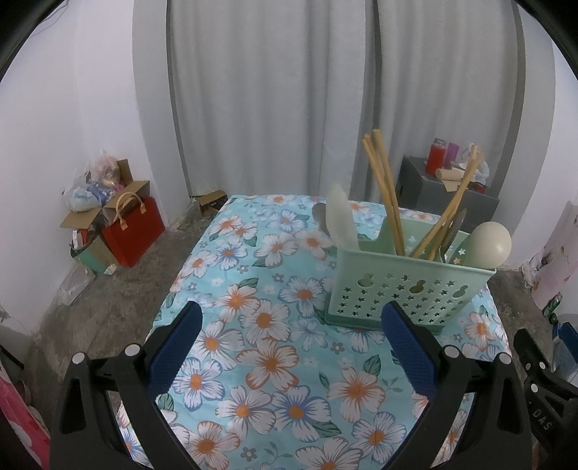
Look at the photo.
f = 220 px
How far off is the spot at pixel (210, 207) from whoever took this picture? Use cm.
129.8 cm.
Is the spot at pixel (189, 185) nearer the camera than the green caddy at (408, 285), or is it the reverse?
The green caddy at (408, 285).
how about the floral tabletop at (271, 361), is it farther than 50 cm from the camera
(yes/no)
no
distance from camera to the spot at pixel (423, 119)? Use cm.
It's 88.7 cm away.
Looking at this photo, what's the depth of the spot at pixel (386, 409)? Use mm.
180 mm, roughly.
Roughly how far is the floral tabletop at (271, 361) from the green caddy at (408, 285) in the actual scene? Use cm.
I'd say 17.0 cm.
